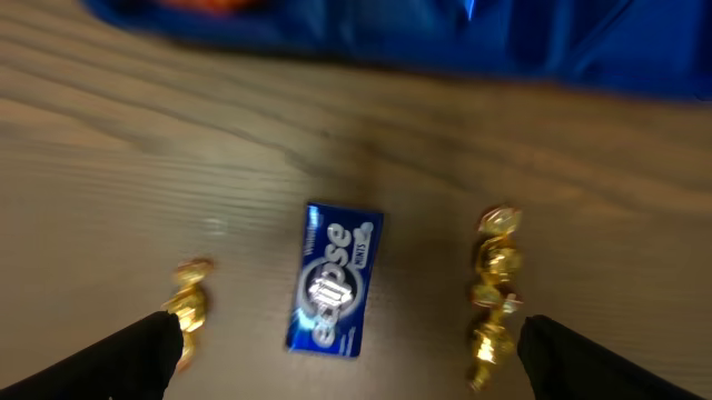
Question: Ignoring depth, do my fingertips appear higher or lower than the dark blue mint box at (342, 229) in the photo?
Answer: Lower

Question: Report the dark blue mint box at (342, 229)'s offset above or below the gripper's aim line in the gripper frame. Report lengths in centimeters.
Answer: 2.0 cm down

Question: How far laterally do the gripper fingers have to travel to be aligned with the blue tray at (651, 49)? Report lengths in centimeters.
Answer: 14.9 cm right

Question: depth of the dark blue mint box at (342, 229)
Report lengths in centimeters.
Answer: Around 17.5 cm

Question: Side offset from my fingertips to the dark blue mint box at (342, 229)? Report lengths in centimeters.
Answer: 0.7 cm left

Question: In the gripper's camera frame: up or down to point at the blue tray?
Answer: Up

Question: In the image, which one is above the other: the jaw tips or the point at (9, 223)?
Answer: The point at (9, 223)

